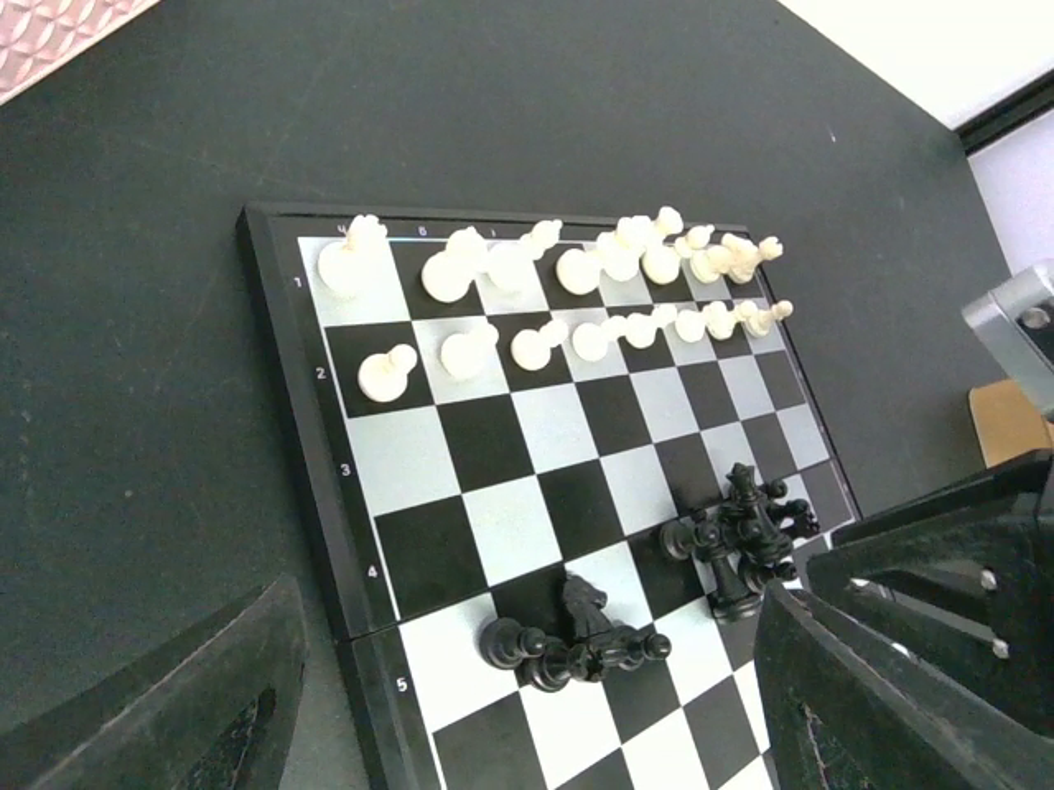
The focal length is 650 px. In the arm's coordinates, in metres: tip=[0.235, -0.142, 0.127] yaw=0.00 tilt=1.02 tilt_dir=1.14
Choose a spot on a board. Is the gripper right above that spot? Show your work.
Board: pixel (458, 497)
Spot straight below the gripper: (303, 659)
Offset right in the picture: about 0.038 m
Offset up in the picture: about 0.051 m
Picture right, in the arm's axes = (cos(yaw), sin(yaw)) = (cos(0.00), sin(0.00)) = (1.000, 0.000)
Picture up, in the arm's axes = (-sin(yaw), cos(yaw)) = (0.000, 1.000)
Move = offset right * picture right + offset up * picture up = 0.038 * (1.000, 0.000) + 0.051 * (0.000, 1.000) = (0.038, 0.051) m
New position = tip + move = (0.235, -0.142) + (0.038, 0.051) = (0.273, -0.091) m
Length of the move = sqrt(0.038^2 + 0.051^2) = 0.064 m
Lined up (within 0.02 m)? 0.064 >= 0.02, so no
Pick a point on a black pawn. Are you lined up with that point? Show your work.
Black pawn: pixel (506, 642)
Spot straight below the gripper: (303, 659)
Offset right in the picture: about 0.054 m
Offset up in the picture: about 0.006 m
Picture right, in the arm's axes = (cos(yaw), sin(yaw)) = (cos(0.00), sin(0.00)) = (1.000, 0.000)
Picture up, in the arm's axes = (-sin(yaw), cos(yaw)) = (0.000, 1.000)
Move = offset right * picture right + offset up * picture up = 0.054 * (1.000, 0.000) + 0.006 * (0.000, 1.000) = (0.054, 0.006) m
New position = tip + move = (0.235, -0.142) + (0.054, 0.006) = (0.289, -0.136) m
Length of the move = sqrt(0.054^2 + 0.006^2) = 0.054 m
Lined up (within 0.02 m)? 0.054 >= 0.02, so no
